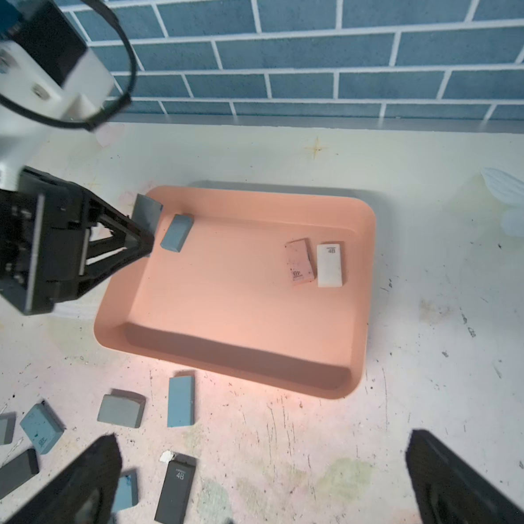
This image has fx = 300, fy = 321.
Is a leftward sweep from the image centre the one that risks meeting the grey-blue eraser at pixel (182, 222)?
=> yes
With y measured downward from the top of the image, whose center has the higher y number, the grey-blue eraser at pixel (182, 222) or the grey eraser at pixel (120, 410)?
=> the grey eraser
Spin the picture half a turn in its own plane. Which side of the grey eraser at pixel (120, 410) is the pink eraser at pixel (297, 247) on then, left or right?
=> left
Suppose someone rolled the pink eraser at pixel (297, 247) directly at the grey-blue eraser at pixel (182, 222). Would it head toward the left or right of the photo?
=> left
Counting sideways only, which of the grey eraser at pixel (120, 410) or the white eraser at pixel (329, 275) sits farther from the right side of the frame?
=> the grey eraser
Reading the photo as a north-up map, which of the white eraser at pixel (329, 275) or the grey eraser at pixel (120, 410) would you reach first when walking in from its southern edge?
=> the grey eraser
